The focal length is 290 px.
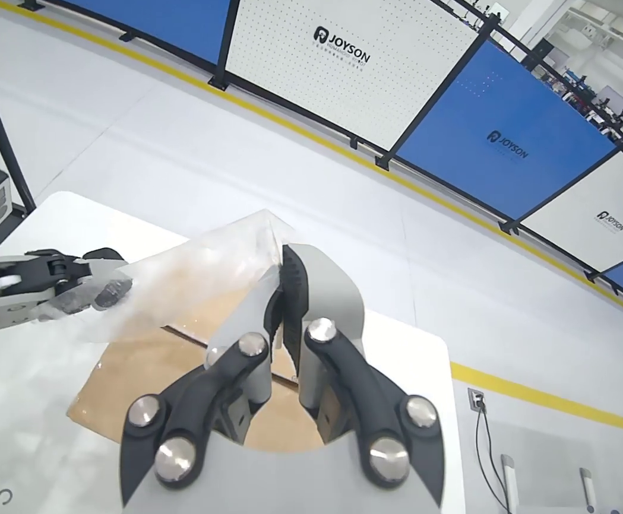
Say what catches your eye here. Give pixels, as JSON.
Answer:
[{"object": "small black ring", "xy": [4, 497]}]

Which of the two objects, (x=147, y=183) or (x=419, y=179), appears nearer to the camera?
(x=147, y=183)

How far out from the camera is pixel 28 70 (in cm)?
141.9

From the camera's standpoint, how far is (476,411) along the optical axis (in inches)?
58.07

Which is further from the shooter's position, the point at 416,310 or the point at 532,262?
the point at 532,262

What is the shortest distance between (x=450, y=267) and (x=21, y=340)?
7.226 feet

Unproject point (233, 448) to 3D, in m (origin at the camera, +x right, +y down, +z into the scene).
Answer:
(-0.017, 0.041, 0.059)

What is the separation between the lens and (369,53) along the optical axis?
75.77 inches

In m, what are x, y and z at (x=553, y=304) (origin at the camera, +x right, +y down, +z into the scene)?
(2.076, 0.430, 2.493)

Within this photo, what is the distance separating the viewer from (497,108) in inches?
82.92

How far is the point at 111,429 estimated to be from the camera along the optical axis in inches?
10.48

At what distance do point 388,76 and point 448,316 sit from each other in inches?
66.51

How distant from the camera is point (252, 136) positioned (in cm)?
191.5

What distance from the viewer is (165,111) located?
5.561 ft

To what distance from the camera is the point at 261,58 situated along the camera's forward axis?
2.001m

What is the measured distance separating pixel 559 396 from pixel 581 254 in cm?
195.7

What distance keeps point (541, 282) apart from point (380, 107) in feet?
6.895
